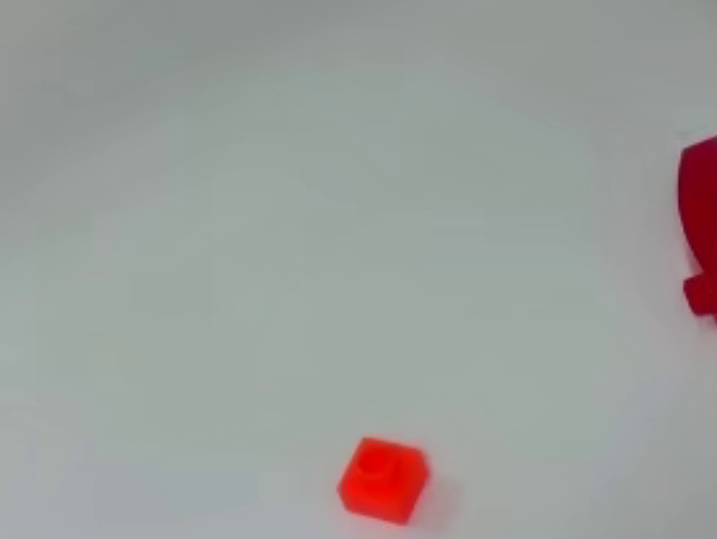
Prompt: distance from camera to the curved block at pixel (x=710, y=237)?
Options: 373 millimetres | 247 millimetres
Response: 373 millimetres

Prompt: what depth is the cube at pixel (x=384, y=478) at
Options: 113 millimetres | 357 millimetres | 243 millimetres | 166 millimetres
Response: 357 millimetres

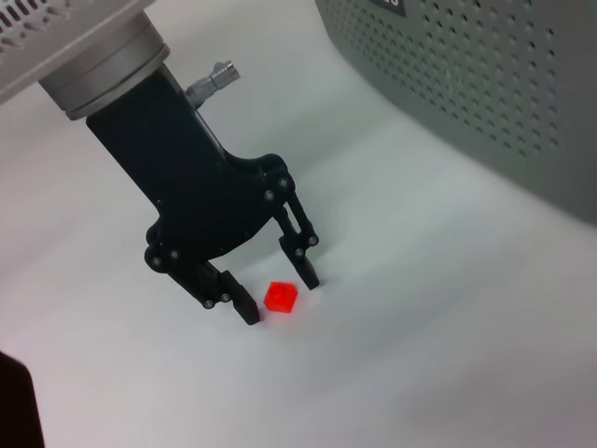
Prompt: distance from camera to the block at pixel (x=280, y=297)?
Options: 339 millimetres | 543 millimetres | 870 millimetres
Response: 339 millimetres

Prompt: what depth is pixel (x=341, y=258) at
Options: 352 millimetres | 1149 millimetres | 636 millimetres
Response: 352 millimetres

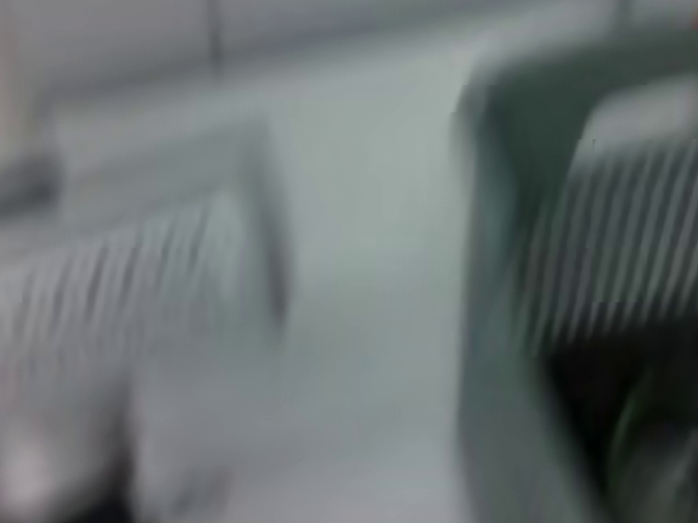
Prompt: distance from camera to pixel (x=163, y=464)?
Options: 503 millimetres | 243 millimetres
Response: 503 millimetres

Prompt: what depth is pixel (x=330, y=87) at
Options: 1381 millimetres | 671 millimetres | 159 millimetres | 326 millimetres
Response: 671 millimetres

